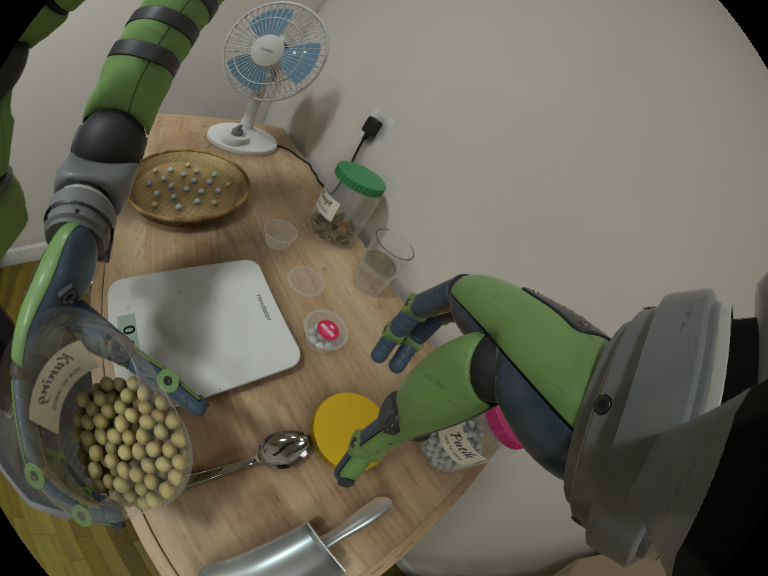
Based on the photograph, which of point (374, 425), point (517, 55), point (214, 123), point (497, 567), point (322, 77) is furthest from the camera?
point (322, 77)

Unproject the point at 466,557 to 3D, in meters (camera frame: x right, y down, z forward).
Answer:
(0.237, 0.774, 0.455)

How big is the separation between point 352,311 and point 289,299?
10.2 cm

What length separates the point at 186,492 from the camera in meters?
0.145

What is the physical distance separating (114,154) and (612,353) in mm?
296

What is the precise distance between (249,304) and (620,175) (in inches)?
20.18

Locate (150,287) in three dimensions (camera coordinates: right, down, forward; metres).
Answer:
(-0.279, -0.001, 0.232)

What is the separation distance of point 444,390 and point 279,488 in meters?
0.242

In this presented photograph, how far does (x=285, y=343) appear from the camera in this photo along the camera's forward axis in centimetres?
29.9

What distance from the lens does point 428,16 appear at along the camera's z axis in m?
0.360

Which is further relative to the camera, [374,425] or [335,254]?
[335,254]

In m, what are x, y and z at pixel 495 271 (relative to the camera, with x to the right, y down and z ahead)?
(0.171, -0.025, 0.384)

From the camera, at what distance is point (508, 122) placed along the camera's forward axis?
1.066ft

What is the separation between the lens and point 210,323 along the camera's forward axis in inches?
10.15

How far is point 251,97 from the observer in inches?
18.84

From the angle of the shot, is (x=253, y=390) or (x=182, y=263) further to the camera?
(x=182, y=263)

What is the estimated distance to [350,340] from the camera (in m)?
0.378

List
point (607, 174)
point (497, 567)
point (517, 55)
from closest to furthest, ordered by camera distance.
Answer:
1. point (607, 174)
2. point (517, 55)
3. point (497, 567)

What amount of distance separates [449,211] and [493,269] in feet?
0.403

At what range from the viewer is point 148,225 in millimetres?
289

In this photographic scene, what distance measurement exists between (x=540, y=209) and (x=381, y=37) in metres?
0.578

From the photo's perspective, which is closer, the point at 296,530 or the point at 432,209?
the point at 296,530

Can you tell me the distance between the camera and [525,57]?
271mm
